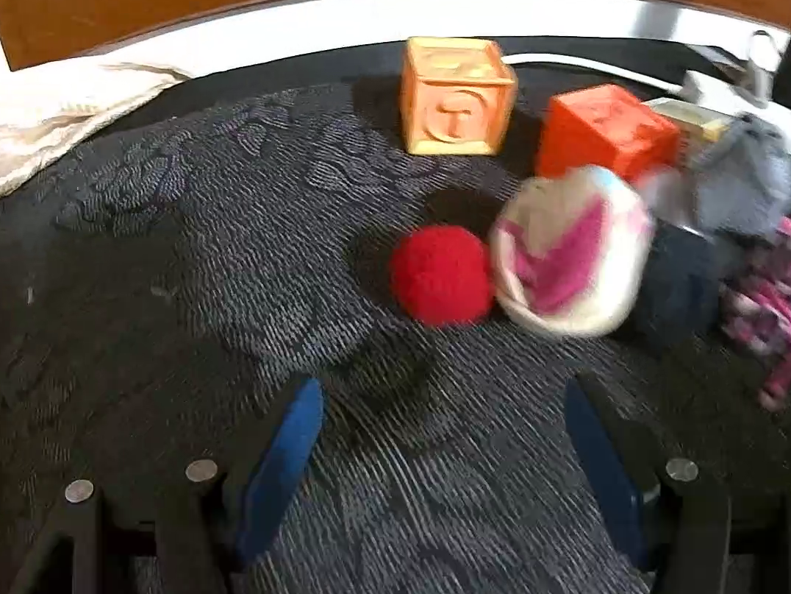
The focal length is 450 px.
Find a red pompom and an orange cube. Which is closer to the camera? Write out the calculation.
Red pompom: pixel (442, 285), depth ≈ 16.0 cm
Orange cube: pixel (458, 89), depth ≈ 22.7 cm
Depths: 16.0 < 22.7
Closer: red pompom
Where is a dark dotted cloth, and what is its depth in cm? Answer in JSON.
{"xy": [205, 252], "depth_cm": 19.8}
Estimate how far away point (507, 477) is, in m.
0.147
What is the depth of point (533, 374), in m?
0.174
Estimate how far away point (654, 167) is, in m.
0.204
